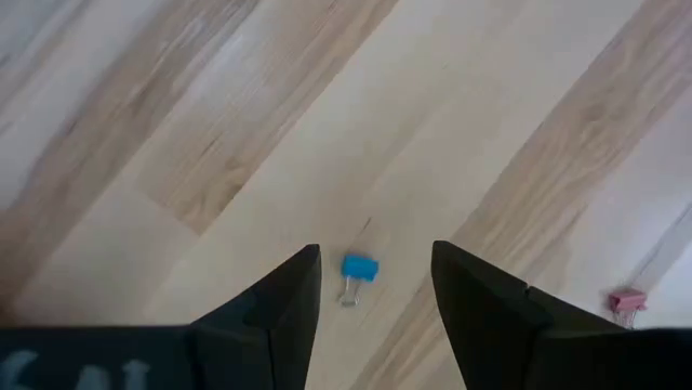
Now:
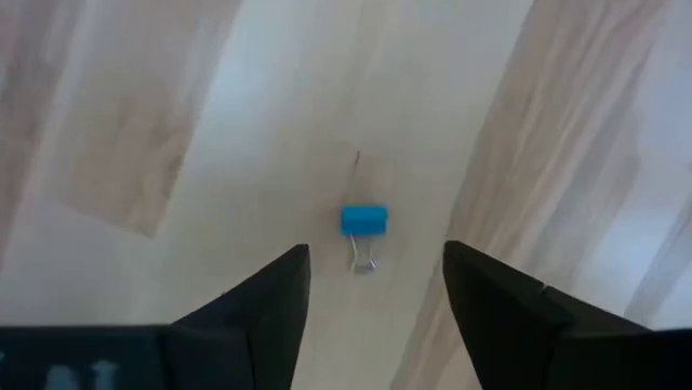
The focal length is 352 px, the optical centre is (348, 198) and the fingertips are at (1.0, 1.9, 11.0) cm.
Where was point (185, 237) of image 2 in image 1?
[224, 243]
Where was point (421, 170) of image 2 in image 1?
[410, 242]
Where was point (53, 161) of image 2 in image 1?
[150, 158]
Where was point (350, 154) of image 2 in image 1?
[363, 219]
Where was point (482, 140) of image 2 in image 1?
[459, 233]
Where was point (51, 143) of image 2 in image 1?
[154, 144]
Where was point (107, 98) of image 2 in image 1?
[205, 126]
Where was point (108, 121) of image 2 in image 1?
[199, 142]
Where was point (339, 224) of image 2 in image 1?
[340, 266]
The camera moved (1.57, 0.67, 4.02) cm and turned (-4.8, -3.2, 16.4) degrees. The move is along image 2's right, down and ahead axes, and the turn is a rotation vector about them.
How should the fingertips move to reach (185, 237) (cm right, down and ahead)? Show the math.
Match in image 1: (224, 243)
Lens distortion: small
With the camera's turn undone = (224, 243) rotated by (4.8, 3.2, -16.4) degrees = (260, 243)
Parallax in x = 260 − 185 = 75 px
Pixels from centre = 260 − 348 = -88 px
Depth = (focal length × move right − pixels from centre × move ahead) / parallax = (352 × 1.57 − (-88) × 4.02) / 75 = (552.64 − (-353.76)) / 75 = 906.4 / 75 = 12.1 cm
Right of the camera = (x − centre x) × depth / focal length = (185 − 348) × 12.1 / 352 = -5.6 cm
Down from the camera = (y − centre y) × depth / focal length = (237 − 198) × 12.1 / 352 = 1.3 cm
From the fingertips = (right, down, depth) − fingertips = (-5.6, 1.3, 12.1) − (1.0, 1.9, 11.0) = (-6.6, -0.6, 1.1) cm
If I closed now, would that point be between the fingertips? no
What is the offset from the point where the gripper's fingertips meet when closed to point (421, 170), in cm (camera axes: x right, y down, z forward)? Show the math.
Match in image 1: (410, 242)
Lens distortion: small
With the camera's turn undone = (410, 242) rotated by (4.8, 3.2, -16.4) degrees = (436, 191)
Parallax in y = 191 − 170 = 21 px
Pixels from centre = 191 − 198 = -7 px
Depth = (focal length × move down − pixels from centre × move ahead) / parallax = (352 × 0.67 − (-7) × 4.02) / 21 = (235.84 − (-28.14)) / 21 = 263.98 / 21 = 12.6 cm
Right of the camera = (x − centre x) × depth / focal length = (421 − 348) × 12.6 / 352 = 2.6 cm
Down from the camera = (y − centre y) × depth / focal length = (170 − 198) × 12.6 / 352 = -1.0 cm
From the fingertips = (right, down, depth) − fingertips = (2.6, -1.0, 12.6) − (1.0, 1.9, 11.0) = (1.6, -2.9, 1.6) cm
If I closed now, would that point be between the fingertips? no
